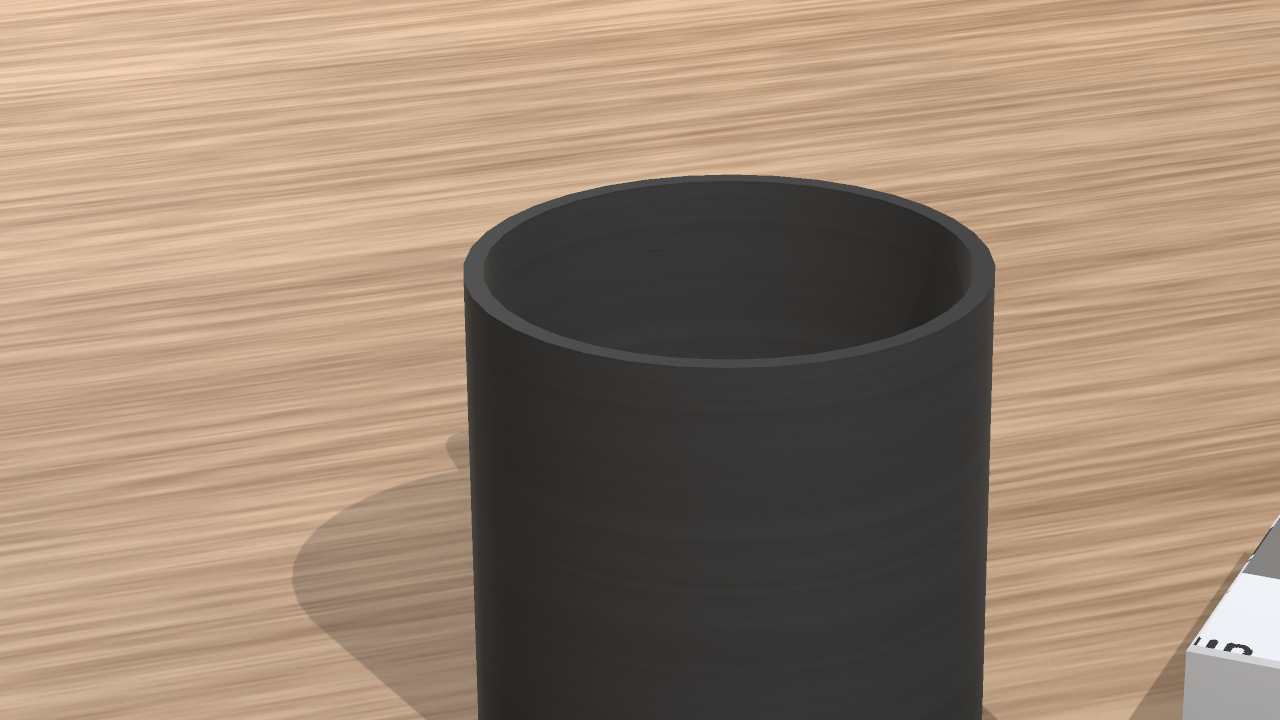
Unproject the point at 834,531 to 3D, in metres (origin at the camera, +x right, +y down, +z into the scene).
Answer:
(0.028, 0.024, 0.501)

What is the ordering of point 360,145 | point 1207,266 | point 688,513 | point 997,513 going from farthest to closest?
point 360,145, point 1207,266, point 997,513, point 688,513

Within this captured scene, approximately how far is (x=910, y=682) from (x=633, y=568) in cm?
4.7

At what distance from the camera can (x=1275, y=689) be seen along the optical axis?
51.6 centimetres

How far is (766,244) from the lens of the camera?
56.2 centimetres

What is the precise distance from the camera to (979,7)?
35.66 inches

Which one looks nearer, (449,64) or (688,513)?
(688,513)

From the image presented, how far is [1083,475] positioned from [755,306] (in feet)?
0.331

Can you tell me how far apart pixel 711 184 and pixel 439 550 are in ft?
0.311

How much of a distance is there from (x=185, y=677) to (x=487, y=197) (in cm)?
22.9

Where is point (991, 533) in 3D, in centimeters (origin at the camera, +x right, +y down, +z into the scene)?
(6.2, 3.0, 61.8)

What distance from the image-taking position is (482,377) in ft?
1.689

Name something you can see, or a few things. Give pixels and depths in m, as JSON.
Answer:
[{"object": "mug", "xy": [732, 469], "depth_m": 0.494}]

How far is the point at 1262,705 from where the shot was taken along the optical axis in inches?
20.37

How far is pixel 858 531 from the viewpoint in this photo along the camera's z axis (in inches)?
19.77

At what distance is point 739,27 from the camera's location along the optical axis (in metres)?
0.892

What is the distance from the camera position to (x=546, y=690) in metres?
0.520

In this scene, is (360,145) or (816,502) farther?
(360,145)
